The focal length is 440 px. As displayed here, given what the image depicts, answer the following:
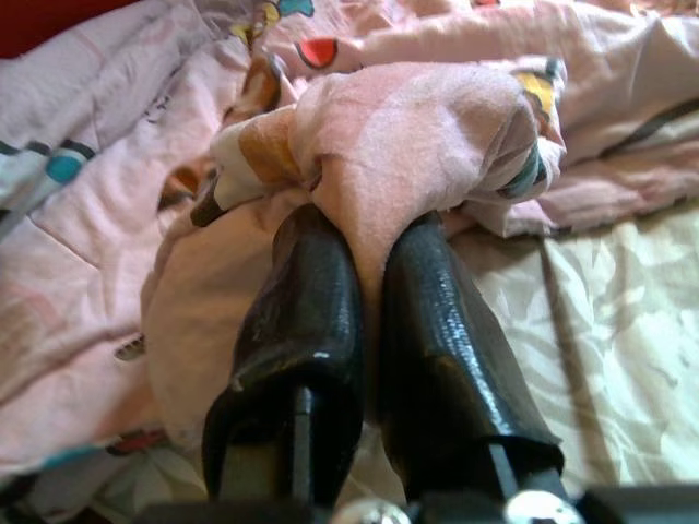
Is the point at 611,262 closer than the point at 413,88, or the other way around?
the point at 413,88

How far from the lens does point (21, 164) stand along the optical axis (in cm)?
35.4

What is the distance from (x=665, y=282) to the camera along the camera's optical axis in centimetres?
28.0

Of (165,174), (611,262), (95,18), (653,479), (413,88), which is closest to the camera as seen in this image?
(413,88)

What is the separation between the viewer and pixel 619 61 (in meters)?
0.293

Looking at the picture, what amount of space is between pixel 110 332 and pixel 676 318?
1.081 ft

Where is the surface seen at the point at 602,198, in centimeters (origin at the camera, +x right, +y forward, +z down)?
(18.3, 30.7, -4.1)

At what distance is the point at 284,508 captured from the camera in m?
0.048

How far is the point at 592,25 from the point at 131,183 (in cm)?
36.2

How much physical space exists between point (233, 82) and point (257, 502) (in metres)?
0.454

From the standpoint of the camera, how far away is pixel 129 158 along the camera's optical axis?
378mm

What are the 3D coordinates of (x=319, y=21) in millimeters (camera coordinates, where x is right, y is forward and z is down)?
(-29, 499, -268)

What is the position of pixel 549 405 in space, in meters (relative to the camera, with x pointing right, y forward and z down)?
(0.112, 0.237, 0.082)

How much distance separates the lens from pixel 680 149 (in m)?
0.310

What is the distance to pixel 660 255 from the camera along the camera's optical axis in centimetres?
29.3

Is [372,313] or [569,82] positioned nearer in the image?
[372,313]

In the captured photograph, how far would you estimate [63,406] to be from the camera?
0.706 feet

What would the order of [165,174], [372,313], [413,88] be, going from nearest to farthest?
[372,313] < [413,88] < [165,174]

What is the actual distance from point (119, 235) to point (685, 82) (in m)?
0.419

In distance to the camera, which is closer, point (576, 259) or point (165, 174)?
point (576, 259)

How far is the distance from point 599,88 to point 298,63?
0.215m

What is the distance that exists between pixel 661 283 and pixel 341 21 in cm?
42.5

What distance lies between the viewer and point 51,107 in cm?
38.6
